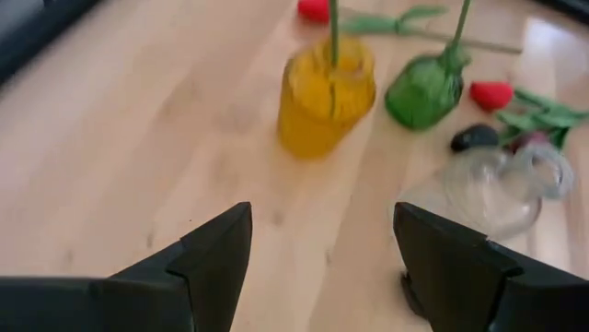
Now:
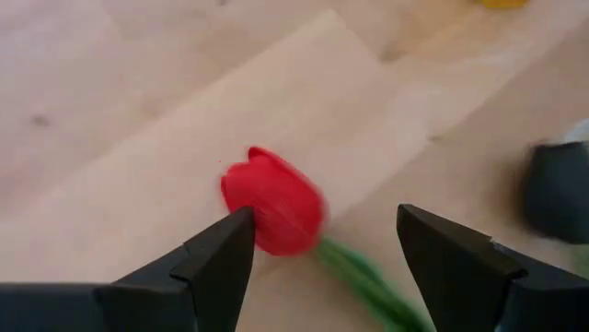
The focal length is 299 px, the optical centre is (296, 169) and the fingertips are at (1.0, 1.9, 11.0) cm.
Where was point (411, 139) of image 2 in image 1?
[317, 271]
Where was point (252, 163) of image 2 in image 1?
out of view
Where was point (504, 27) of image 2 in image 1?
[328, 171]
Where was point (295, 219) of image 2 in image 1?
out of view
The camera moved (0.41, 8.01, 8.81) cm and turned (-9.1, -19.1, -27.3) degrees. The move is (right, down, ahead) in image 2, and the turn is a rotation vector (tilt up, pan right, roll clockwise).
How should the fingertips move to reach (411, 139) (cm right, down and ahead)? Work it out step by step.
In image 1: (317, 271)
Lens distortion: small
Without the rotation = (317, 271) rotated by (9.1, 19.1, 27.3) degrees = (376, 247)
Shift in y = 247 - 139 = 108 px
Pixels from centre = 247 - 169 = 78 px
Depth = (focal length × move down - pixels from centre × move ahead) / shift = (299 × 8.01 - 78 × 8.81) / 108 = (2394.99 - 687.18) / 108 = 1707.81 / 108 = 15.8 cm
Right of the camera = (x - centre x) × depth / focal length = (411 - 296) × 15.8 / 299 = 6.1 cm
Down from the camera = (y - centre y) × depth / focal length = (139 - 169) × 15.8 / 299 = -1.6 cm
Offset = (right, down, depth) - fingertips = (6.1, -1.6, 15.8) - (1.0, 1.9, 11.0) = (5.1, -3.5, 4.8) cm
Between the fingers? no
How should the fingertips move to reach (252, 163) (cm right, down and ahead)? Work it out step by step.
In image 1: out of view, so can't triangulate
Depth ≈ 12.5 cm
Right of the camera = (x - centre x) × depth / focal length = (252 - 296) × 12.5 / 299 = -1.8 cm
Down from the camera = (y - centre y) × depth / focal length = (163 - 169) × 12.5 / 299 = -0.3 cm
Offset = (right, down, depth) - fingertips = (-1.8, -0.3, 12.5) - (1.0, 1.9, 11.0) = (-2.8, -2.2, 1.5) cm
Between the fingers? no
